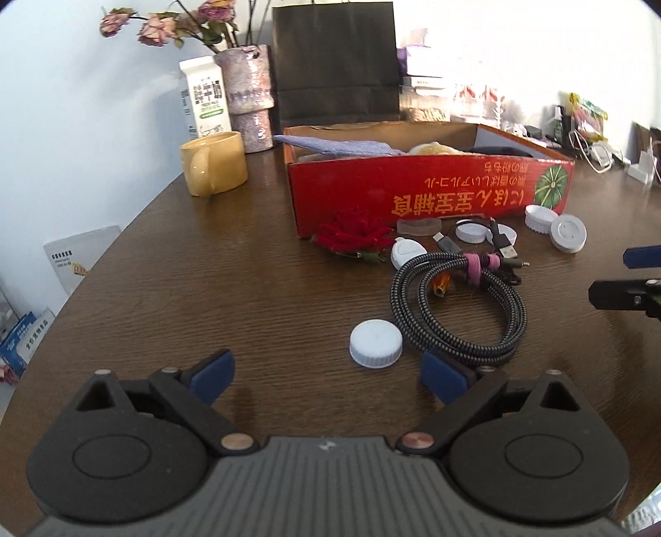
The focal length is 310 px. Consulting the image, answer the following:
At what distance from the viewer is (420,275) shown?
20.4 centimetres

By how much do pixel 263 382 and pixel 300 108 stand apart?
573 millimetres

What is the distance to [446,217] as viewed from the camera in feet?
0.917

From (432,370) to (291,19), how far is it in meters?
0.660

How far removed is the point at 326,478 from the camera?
1.89 inches

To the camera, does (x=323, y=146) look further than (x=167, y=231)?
No

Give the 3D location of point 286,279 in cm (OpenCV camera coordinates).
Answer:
(-3.1, 0.3, 23.2)

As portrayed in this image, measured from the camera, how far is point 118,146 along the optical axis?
25.71 inches

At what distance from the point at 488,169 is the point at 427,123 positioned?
22.7cm

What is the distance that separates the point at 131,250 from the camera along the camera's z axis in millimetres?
299

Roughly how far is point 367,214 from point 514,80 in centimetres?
78.9

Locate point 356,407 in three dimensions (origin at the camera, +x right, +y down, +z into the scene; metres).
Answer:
(0.014, 0.064, 0.141)

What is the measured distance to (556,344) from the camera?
0.154 m

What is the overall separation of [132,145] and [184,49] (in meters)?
0.294

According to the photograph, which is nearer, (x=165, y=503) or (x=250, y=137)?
(x=165, y=503)

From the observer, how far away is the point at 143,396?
0.261ft

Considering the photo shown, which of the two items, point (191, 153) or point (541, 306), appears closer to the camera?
point (541, 306)

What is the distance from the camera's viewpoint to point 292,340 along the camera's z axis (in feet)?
0.593

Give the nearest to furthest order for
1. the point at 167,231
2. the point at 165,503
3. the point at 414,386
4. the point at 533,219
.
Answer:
the point at 165,503 < the point at 414,386 < the point at 533,219 < the point at 167,231

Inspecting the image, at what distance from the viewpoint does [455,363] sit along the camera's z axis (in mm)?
110

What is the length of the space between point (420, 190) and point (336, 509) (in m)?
0.259

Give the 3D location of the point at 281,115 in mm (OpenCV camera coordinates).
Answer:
(-97, -332, 571)

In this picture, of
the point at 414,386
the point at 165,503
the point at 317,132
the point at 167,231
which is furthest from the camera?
the point at 317,132
